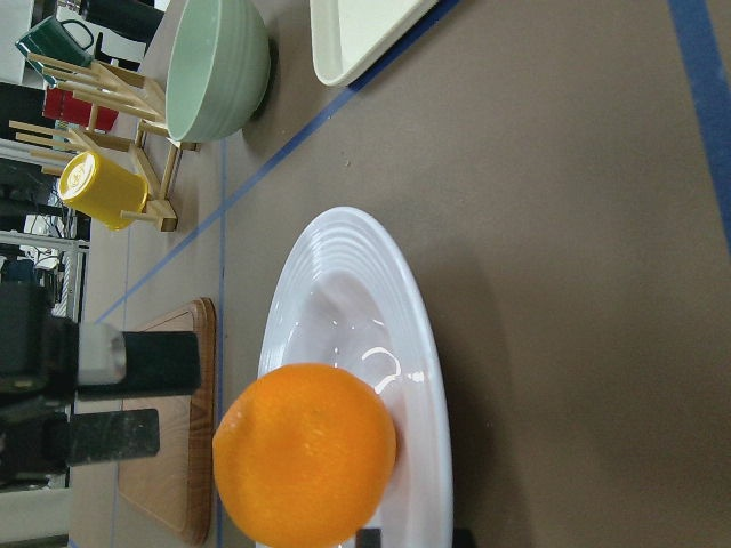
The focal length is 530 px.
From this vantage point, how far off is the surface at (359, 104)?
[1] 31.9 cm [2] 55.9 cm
1
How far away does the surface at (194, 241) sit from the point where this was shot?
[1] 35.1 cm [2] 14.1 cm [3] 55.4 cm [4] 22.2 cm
3
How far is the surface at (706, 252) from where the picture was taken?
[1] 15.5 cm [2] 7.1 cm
1
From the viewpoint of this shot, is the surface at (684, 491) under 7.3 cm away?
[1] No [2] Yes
1
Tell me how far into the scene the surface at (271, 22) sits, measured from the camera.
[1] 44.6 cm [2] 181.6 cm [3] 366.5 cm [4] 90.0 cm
1
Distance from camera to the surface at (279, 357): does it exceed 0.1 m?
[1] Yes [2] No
1
